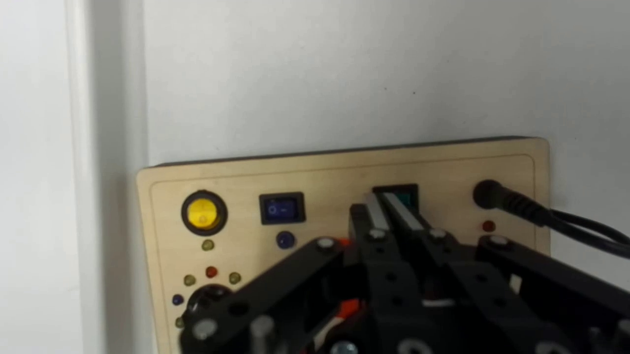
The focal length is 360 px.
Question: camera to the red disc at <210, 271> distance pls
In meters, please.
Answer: About 0.17 meters.

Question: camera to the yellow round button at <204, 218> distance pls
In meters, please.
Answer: About 0.17 meters.

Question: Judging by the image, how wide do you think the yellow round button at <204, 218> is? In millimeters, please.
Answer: About 15 millimeters.

